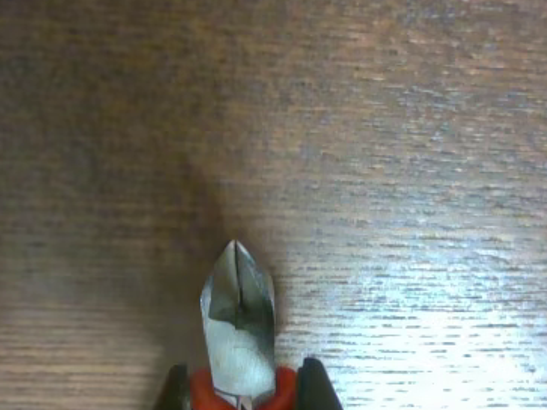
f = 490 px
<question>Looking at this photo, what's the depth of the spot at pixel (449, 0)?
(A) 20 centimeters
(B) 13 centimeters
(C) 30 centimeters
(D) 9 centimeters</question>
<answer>D</answer>
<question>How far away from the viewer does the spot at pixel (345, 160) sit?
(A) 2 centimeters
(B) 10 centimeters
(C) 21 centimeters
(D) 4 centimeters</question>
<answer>B</answer>
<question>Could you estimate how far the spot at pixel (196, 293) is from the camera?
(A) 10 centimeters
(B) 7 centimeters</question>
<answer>A</answer>
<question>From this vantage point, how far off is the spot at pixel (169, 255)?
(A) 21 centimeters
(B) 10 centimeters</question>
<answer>B</answer>
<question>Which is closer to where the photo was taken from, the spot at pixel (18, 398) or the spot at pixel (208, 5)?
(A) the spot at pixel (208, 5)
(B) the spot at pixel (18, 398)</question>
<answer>A</answer>
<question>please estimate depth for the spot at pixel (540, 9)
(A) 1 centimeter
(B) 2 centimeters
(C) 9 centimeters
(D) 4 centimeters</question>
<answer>C</answer>
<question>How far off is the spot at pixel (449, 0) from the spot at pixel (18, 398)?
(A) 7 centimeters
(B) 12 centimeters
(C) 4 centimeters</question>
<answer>B</answer>
